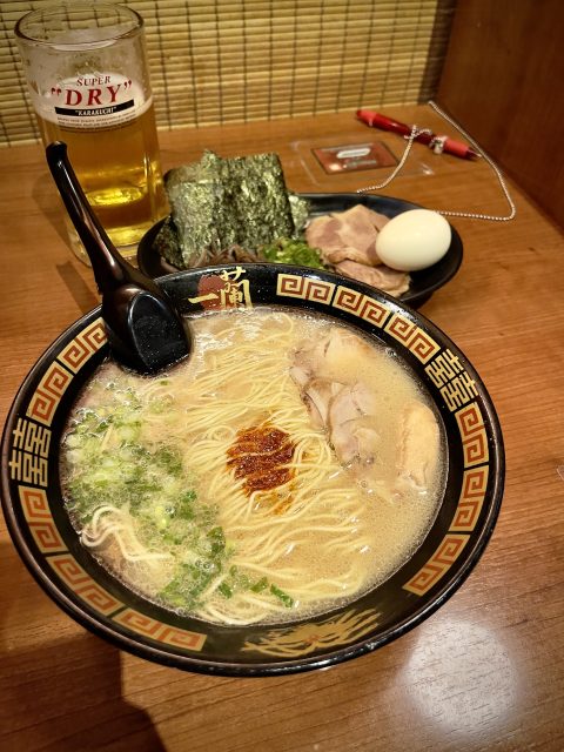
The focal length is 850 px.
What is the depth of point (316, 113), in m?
0.662
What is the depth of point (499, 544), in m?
0.392
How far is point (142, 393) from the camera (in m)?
0.419
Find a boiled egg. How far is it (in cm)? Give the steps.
Pixel: (414, 240)
Edges: (377, 253), (449, 227)
Apparent span = sqrt((449 - 377)^2 + (253 - 227)^2) = 77 px
True span ≈ 4.4 cm
Depth = focal length * true span / apparent span = 850 * 4.4 / 77 = 48.6 cm
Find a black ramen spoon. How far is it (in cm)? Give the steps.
Pixel: (121, 284)
Edges: (48, 146), (166, 367)
Apparent span = sqrt((166 - 48)^2 + (367 - 146)^2) = 251 px
True span ≈ 12.1 cm
Depth = focal length * true span / apparent span = 850 * 12.1 / 251 = 41.0 cm
